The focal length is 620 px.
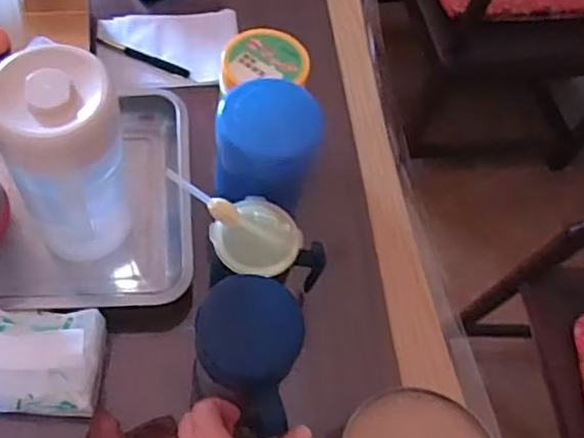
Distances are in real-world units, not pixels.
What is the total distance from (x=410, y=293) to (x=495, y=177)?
96.1cm

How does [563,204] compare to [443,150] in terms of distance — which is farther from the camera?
[443,150]

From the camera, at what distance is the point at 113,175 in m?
0.61

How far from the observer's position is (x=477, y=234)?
5.523 ft

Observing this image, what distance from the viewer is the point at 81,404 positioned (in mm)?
594

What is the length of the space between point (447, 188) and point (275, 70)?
1022 millimetres

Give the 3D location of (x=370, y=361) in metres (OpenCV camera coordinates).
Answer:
(0.083, 0.157, 0.726)

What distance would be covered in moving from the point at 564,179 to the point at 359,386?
109.5 cm

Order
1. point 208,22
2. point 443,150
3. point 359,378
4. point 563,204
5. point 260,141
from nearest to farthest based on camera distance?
1. point 260,141
2. point 359,378
3. point 208,22
4. point 563,204
5. point 443,150

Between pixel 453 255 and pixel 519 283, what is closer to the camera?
pixel 519 283

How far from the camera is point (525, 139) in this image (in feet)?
6.51

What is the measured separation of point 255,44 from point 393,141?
256mm

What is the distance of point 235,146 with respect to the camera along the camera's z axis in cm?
64.1

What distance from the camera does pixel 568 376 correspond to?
3.545 feet

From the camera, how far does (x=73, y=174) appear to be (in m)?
0.53

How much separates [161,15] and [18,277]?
0.45 metres

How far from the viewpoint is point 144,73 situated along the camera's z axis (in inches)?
33.53

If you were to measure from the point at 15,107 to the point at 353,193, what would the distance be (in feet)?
1.46

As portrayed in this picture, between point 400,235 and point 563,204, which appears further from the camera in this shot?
point 563,204

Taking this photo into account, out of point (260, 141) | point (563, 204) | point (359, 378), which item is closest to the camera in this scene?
point (260, 141)

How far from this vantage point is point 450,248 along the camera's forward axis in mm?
1708

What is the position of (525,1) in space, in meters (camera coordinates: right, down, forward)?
(0.505, -0.482, 1.466)

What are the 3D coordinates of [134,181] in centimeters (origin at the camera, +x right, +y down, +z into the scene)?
(-20.0, -4.7, 76.7)
